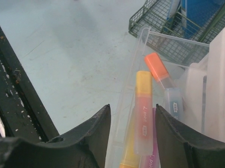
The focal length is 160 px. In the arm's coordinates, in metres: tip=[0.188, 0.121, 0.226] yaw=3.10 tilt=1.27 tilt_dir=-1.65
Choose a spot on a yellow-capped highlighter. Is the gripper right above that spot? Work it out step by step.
Yellow-capped highlighter: pixel (143, 112)
Where the gripper would land: (121, 134)
Error right in the image ≈ 0.021 m
Error up in the image ≈ 0.010 m
Image right, in the arm's axes = (cos(yaw), sin(yaw)) = (cos(3.10), sin(3.10)) = (-0.999, 0.042)
Image up, in the arm's axes = (-sin(yaw), cos(yaw)) = (-0.042, -0.999)
Move = error right × image right + error up × image up = 0.021 × (-0.999, 0.042) + 0.010 × (-0.042, -0.999) = (-0.021, -0.009) m
New position = tip + move = (0.188, 0.121) + (-0.021, -0.009) = (0.167, 0.112) m
Distance to move = √((-0.021)² + (-0.009)²) = 0.023 m
Lined up (within 0.02 m)? 0.023 ≥ 0.02, so no
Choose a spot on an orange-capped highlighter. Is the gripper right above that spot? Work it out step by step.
Orange-capped highlighter: pixel (156, 67)
Where the gripper would land: (121, 134)
Error right in the image ≈ 0.042 m
Error up in the image ≈ 0.081 m
Image right, in the arm's axes = (cos(yaw), sin(yaw)) = (cos(3.10), sin(3.10)) = (-0.999, 0.042)
Image up, in the arm's axes = (-sin(yaw), cos(yaw)) = (-0.042, -0.999)
Move = error right × image right + error up × image up = 0.042 × (-0.999, 0.042) + 0.081 × (-0.042, -0.999) = (-0.045, -0.079) m
New position = tip + move = (0.188, 0.121) + (-0.045, -0.079) = (0.143, 0.042) m
Distance to move = √((-0.045)² + (-0.079)²) = 0.091 m
Lined up (within 0.02 m)? 0.091 ≥ 0.02, so no
